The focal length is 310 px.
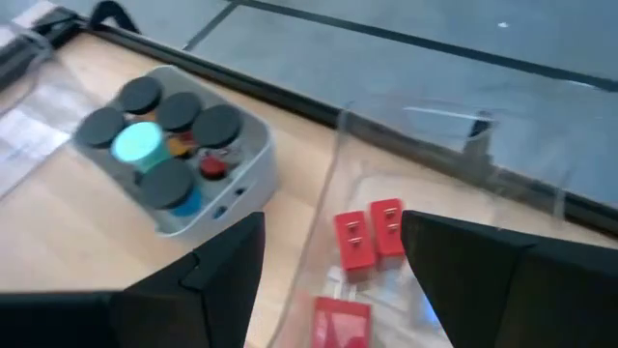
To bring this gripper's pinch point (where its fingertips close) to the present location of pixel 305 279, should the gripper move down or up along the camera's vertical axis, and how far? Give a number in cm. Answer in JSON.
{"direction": "down", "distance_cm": 8.2}

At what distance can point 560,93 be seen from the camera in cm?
140.0

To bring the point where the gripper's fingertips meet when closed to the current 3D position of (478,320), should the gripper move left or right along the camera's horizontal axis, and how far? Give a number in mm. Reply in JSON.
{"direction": "right", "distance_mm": 27}

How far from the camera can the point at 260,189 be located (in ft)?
1.042

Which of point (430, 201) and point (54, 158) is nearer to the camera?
point (430, 201)

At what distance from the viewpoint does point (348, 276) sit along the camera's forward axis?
10.56 inches

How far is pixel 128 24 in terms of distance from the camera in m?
0.580

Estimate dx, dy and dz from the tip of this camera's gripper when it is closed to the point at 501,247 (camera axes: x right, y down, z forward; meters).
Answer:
(0.030, -0.003, -0.044)

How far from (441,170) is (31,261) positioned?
464 mm

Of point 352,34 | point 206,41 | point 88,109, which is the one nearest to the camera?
point 88,109

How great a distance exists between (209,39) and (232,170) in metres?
1.917

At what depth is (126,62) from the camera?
0.515 metres

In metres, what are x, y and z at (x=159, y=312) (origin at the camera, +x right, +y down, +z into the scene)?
(-0.021, 0.020, 0.045)

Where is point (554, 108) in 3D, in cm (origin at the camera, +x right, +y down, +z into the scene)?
(107.6, -28.4, 136.3)

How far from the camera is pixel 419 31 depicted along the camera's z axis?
1.732 metres

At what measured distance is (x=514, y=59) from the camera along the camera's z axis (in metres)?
1.541

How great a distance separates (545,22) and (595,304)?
216.2cm

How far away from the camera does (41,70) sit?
0.537m

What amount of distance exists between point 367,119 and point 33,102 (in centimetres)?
52.1

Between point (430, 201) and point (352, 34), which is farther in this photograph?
point (352, 34)

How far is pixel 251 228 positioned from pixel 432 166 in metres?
0.290

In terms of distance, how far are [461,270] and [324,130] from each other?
0.324 m

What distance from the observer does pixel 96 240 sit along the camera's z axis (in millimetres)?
352

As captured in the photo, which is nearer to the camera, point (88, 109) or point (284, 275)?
point (284, 275)

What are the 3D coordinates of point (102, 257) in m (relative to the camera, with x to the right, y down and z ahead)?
(-0.224, 0.091, 0.340)

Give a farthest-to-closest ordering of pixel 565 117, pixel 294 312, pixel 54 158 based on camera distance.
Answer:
pixel 565 117 → pixel 54 158 → pixel 294 312

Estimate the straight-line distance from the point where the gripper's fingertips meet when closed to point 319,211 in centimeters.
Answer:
22.6
